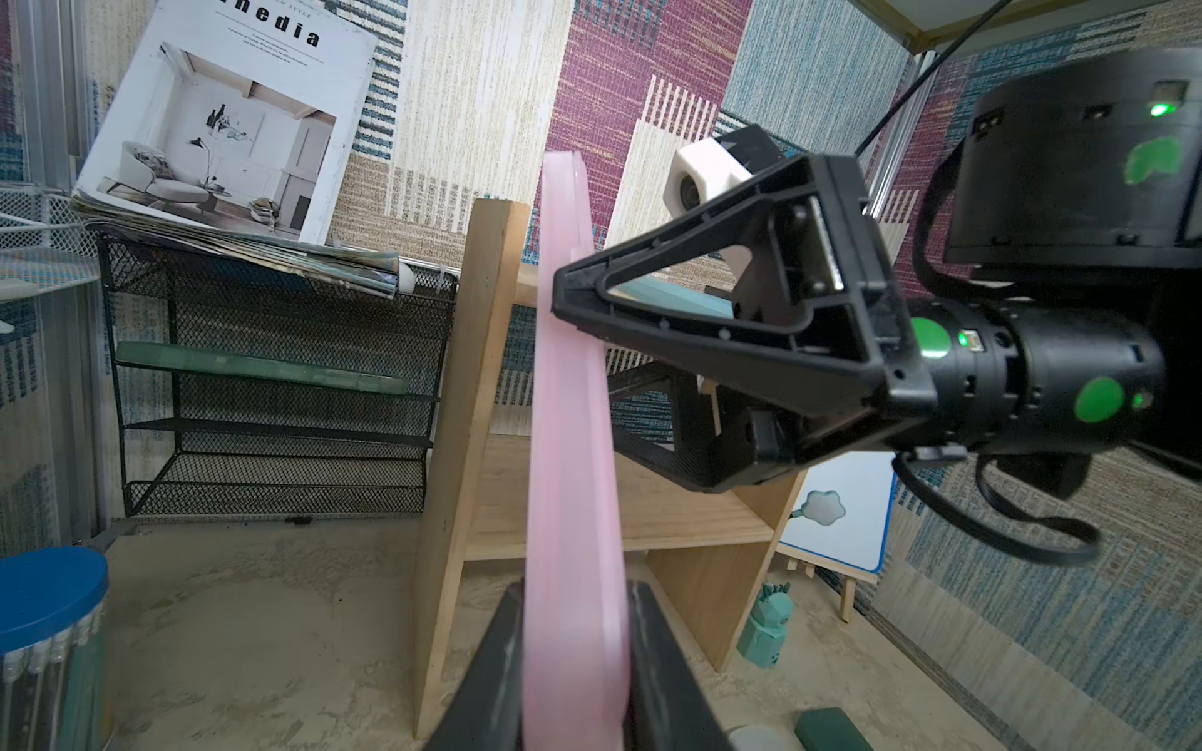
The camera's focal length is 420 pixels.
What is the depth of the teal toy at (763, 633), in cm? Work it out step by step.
True span ≈ 11.1 cm
Edge pixels: (753, 663), (781, 585)
Apparent span = sqrt((781 - 753)^2 + (663 - 585)^2) = 83 px
Distance = focal length * true span / apparent span = 420 * 11.1 / 83 = 56.2 cm
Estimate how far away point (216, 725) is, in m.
0.383
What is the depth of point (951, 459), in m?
0.133
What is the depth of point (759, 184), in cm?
12.2
